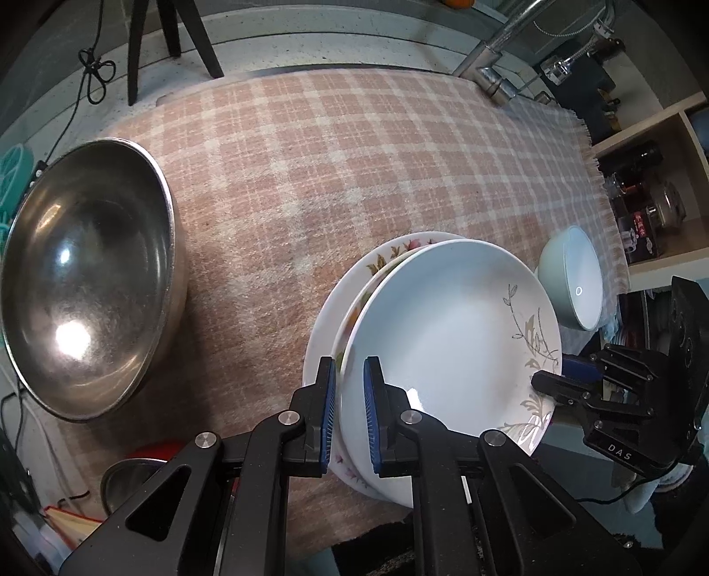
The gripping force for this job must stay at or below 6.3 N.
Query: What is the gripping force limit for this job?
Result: The gripping force limit is 6.3 N.
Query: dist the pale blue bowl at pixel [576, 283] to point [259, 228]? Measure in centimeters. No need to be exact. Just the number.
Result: 33
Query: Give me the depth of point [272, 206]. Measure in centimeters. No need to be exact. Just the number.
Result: 18
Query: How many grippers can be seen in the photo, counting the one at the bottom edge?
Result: Two grippers
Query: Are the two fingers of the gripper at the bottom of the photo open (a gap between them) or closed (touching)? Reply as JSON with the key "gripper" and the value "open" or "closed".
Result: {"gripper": "open"}
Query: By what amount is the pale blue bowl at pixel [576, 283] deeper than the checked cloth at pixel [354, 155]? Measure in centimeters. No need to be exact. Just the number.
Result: 3
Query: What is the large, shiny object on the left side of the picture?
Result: A metal bowl
